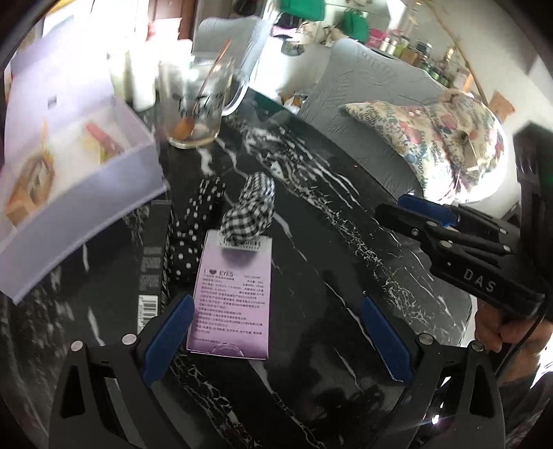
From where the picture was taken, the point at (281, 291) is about 15.6cm away.
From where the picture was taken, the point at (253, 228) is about 13.4cm away.
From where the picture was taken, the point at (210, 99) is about 18.5cm away.
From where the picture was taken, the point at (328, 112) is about 45.9cm away.
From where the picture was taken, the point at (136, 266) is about 14.0cm away.
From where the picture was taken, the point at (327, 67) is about 41.9cm away.
